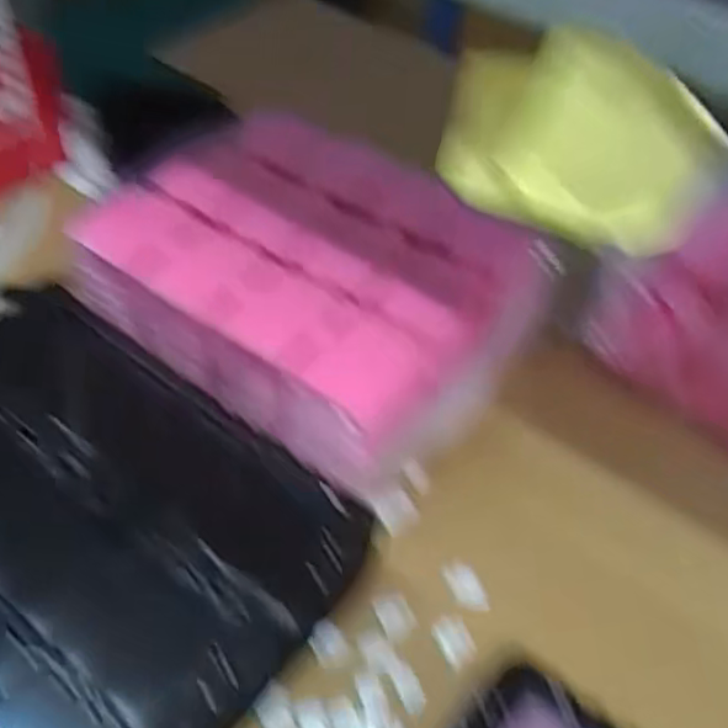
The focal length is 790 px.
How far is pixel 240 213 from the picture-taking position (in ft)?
2.416

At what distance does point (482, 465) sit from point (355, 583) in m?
0.155

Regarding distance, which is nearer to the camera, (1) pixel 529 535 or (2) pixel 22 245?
(1) pixel 529 535

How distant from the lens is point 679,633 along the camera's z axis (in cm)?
61.6

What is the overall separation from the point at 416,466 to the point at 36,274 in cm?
49.2

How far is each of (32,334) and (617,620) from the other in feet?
1.729

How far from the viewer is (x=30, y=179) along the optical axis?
849 mm

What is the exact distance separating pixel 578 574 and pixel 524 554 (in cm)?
4.3

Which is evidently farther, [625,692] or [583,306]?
[583,306]

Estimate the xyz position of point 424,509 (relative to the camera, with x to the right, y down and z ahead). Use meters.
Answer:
(0.050, 0.124, 0.682)

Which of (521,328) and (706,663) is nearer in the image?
(706,663)

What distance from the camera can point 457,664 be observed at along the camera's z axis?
1.993ft

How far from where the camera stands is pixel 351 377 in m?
0.609

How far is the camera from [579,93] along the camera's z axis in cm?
32.7

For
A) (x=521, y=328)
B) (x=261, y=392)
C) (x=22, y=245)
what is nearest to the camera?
(x=261, y=392)

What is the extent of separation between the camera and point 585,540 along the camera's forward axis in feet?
2.137

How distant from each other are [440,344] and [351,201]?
0.172 metres

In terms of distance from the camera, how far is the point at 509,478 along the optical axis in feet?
2.250

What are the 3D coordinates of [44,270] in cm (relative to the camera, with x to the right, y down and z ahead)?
(-36.1, -10.6, 87.3)

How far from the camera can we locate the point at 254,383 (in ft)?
2.205

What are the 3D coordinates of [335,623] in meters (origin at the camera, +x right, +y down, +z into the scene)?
(-0.022, 0.200, 0.607)

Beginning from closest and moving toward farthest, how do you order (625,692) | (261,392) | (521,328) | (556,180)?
(556,180) → (625,692) → (261,392) → (521,328)

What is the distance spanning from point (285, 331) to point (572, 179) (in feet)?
0.999
